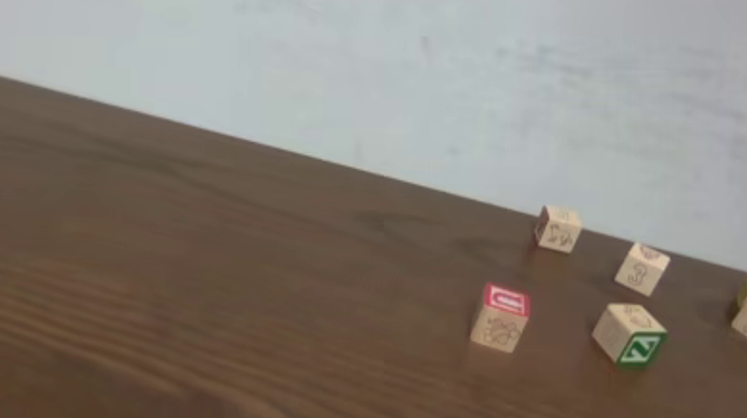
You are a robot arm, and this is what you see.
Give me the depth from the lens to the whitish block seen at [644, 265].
50.8 cm

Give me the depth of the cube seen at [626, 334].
42.0 cm

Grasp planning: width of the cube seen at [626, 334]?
4.4 cm

